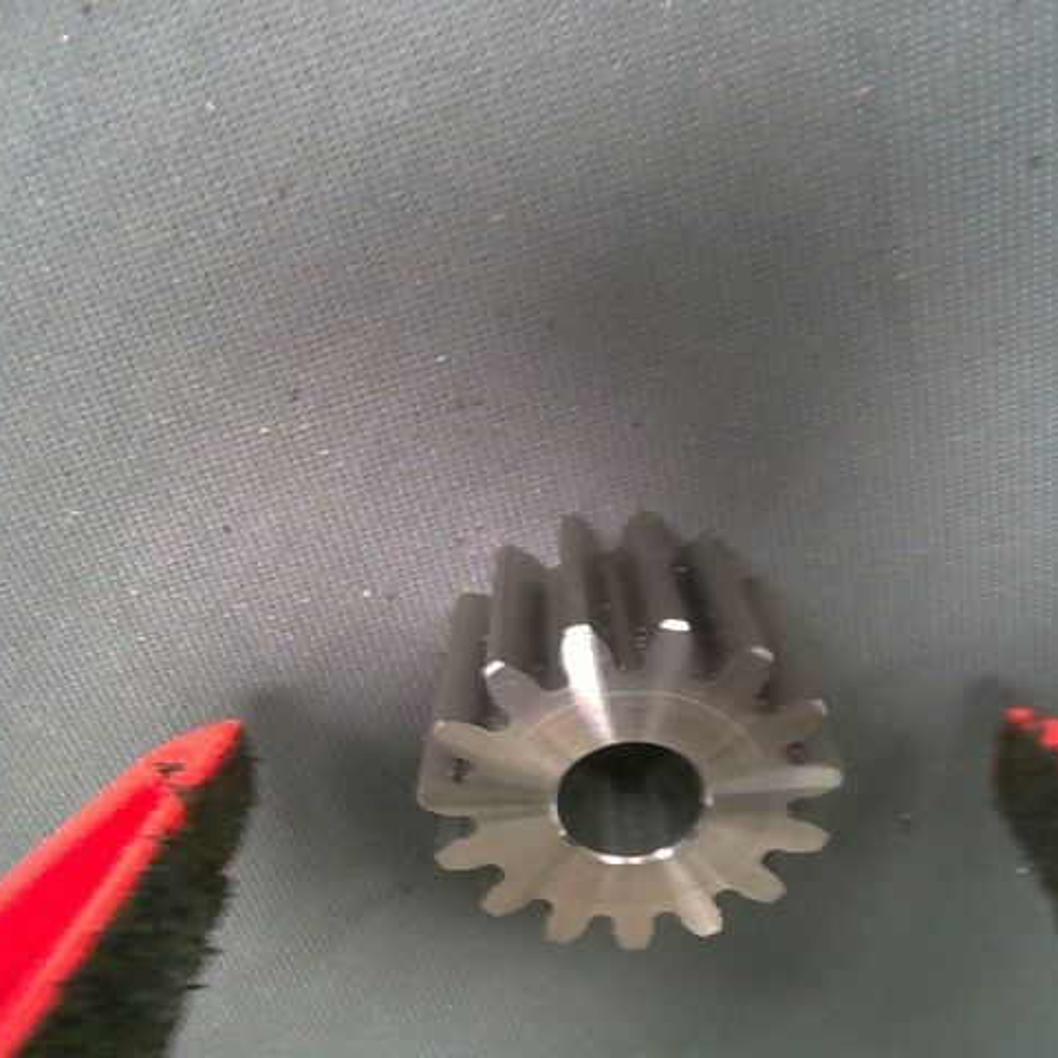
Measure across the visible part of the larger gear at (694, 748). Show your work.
Real size: about 4.0 cm
Edges: (441, 693), (840, 780)
Size in pixels = sqrt((840 - 441)^2 + (780 - 693)^2) = 408 px
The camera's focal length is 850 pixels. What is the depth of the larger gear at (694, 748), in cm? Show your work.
Distance from the camera = focal length * real size / size in pixels = 850 * 4.0 / 408 = 8.3 cm
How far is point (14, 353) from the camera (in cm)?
8.6
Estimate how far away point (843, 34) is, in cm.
7.7
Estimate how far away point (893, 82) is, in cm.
7.9
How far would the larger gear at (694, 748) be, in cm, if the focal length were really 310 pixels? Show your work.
Distance from the camera = focal length * real size / size in pixels = 310 * 4.0 / 408 = 3.0 cm
